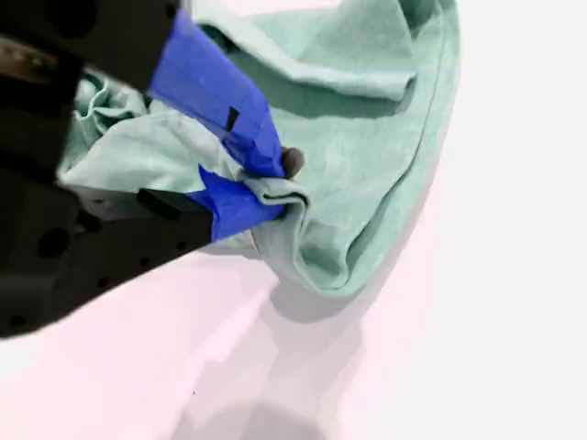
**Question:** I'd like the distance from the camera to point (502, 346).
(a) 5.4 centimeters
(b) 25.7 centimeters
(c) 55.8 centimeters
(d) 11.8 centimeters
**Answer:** (d) 11.8 centimeters

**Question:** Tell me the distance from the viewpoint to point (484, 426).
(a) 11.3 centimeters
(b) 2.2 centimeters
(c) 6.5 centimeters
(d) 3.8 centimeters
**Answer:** (a) 11.3 centimeters

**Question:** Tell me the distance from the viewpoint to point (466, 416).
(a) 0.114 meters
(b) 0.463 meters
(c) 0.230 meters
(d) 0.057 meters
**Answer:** (a) 0.114 meters

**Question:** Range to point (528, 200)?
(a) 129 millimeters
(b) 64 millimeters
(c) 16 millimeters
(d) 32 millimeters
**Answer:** (a) 129 millimeters

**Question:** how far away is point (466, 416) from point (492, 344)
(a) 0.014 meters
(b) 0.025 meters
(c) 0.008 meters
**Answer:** (b) 0.025 meters

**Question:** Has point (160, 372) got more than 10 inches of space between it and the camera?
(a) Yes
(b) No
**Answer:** (b) No

